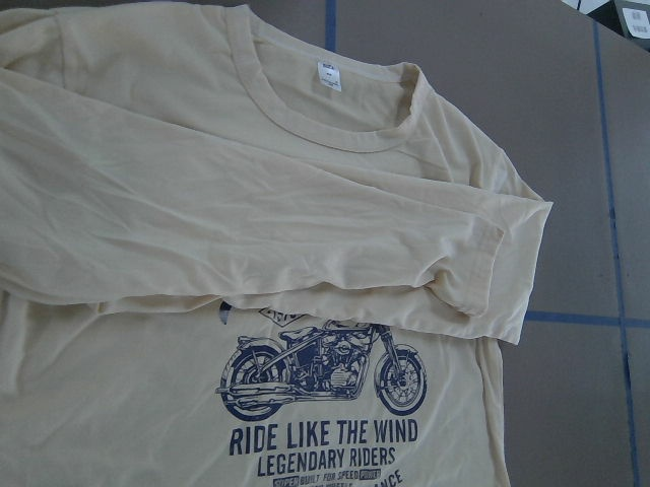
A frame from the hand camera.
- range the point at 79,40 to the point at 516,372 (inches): 17.5
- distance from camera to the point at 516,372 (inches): 17.6
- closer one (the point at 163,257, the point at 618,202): point at 163,257
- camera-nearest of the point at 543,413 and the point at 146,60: point at 146,60
